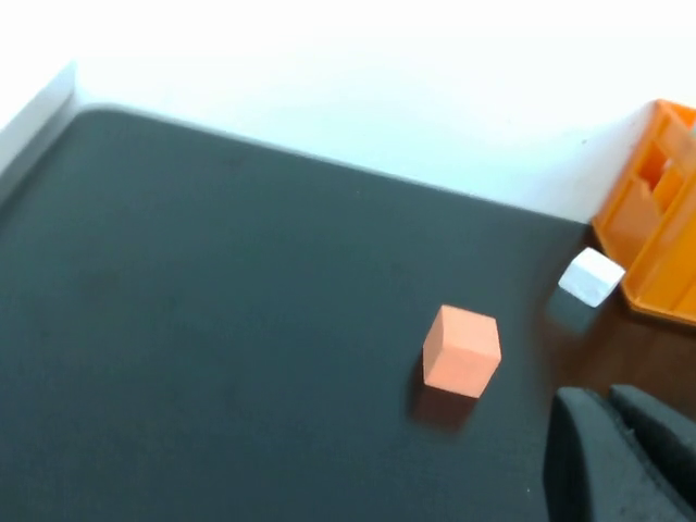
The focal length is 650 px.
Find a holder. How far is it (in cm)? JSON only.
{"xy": [663, 216], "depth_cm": 52.2}
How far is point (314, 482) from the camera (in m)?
0.331
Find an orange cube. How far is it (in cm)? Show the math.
Position in the image: (461, 350)
Edge pixels: (451, 391), (473, 312)
Apparent size = sqrt((473 - 451)^2 + (391 - 312)^2) = 82 px
True size ≈ 5.2 cm
Depth = focal length * true size / apparent size = 650 * 5.2 / 82 = 41.2 cm
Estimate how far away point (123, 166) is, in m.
0.521
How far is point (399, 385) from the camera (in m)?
0.403
